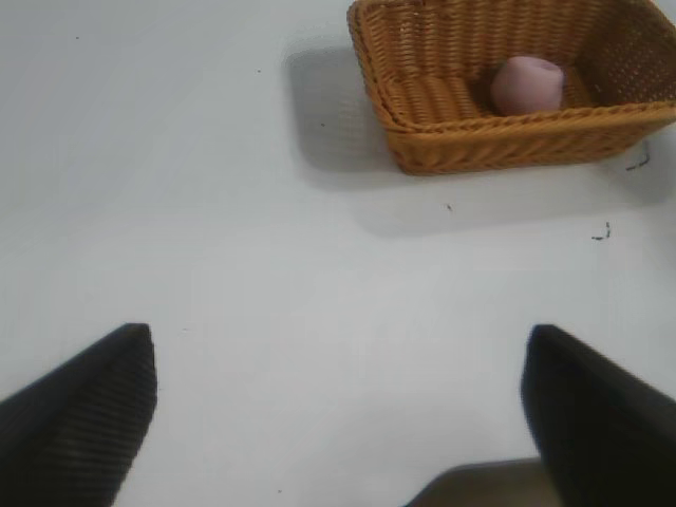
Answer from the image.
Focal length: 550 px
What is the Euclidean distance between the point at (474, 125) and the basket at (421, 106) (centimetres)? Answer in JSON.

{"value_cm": 12.5}

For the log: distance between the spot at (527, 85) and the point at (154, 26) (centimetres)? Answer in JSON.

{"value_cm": 35.9}

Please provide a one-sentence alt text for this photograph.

A brown woven basket containing a rounded pink object rests on a white surface with a few small dark marks.

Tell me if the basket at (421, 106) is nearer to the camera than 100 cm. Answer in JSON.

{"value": true}

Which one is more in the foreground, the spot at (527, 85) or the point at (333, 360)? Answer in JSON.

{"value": "point at (333, 360)"}

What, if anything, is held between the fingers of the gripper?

Nothing

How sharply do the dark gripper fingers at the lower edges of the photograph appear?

They are blurred and out of focus

